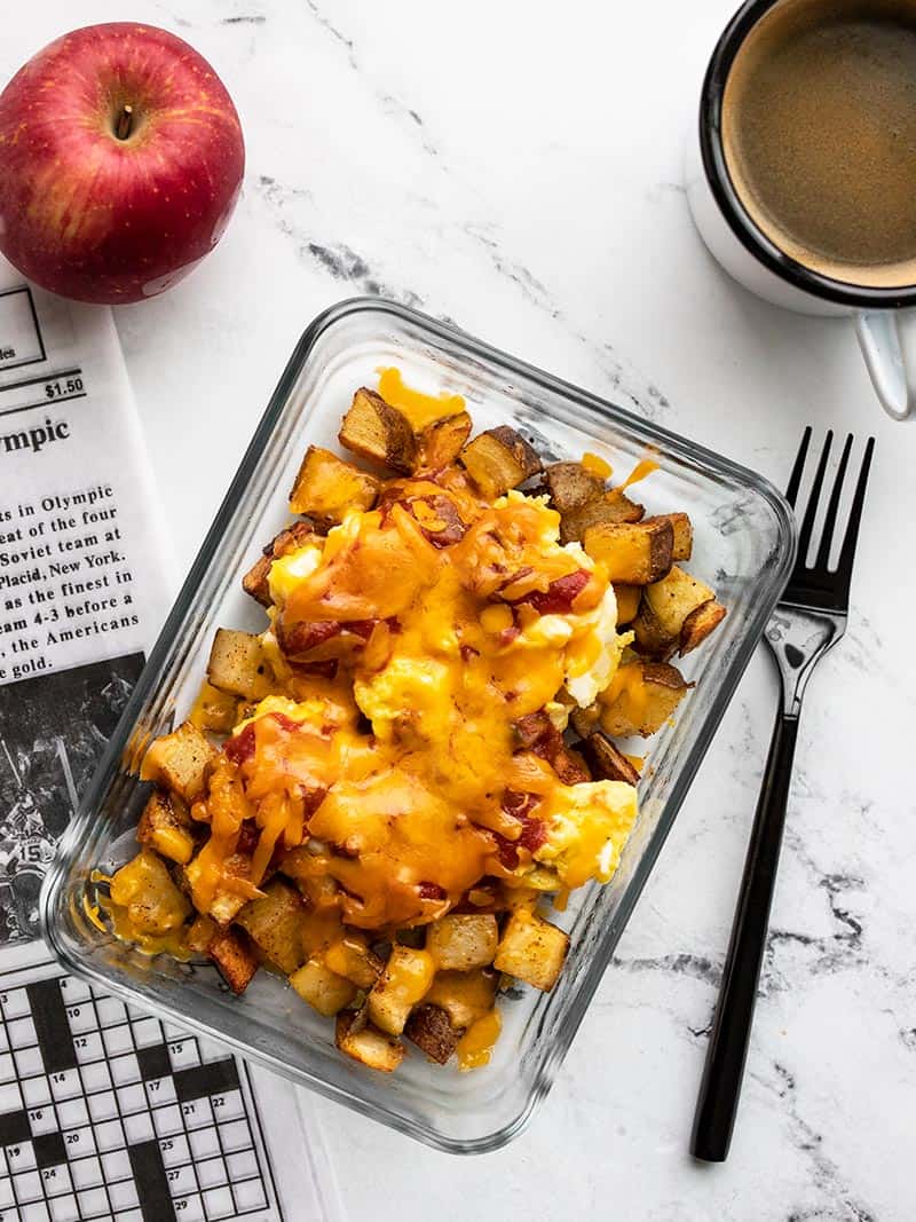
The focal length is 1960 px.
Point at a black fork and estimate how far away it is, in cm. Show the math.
Pixel: (795, 667)
Edge pixels: (710, 1161), (850, 434)
Size in pixels = sqrt((850 - 710)^2 + (1161 - 434)^2) = 740 px
Physical size: about 20.5 cm
Depth = focal length * physical size / size in pixels = 1960 * 20.5 / 740 = 54.3 cm
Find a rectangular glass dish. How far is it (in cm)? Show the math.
Pixel: (219, 598)
Edge pixels: (274, 1069), (554, 384)
Size in pixels = sqrt((554 - 274)^2 + (1069 - 384)^2) = 740 px
Physical size: about 19.8 cm
Depth = focal length * physical size / size in pixels = 1960 * 19.8 / 740 = 52.4 cm
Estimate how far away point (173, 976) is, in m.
0.52
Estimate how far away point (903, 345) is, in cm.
51.0
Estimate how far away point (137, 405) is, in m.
0.54
